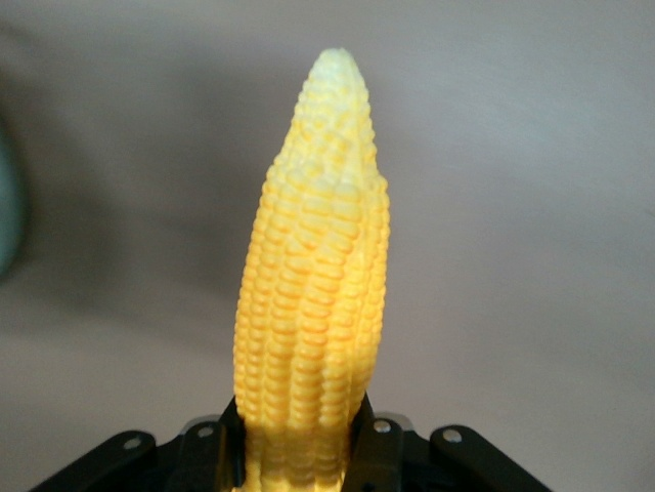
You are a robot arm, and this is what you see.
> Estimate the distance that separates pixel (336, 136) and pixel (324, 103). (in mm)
~11 mm
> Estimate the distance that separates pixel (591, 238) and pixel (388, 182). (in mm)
~168 mm
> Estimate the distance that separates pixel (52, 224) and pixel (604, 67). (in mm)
~453 mm
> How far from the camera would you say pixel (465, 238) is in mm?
~322 mm
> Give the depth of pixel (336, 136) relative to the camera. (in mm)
~109 mm
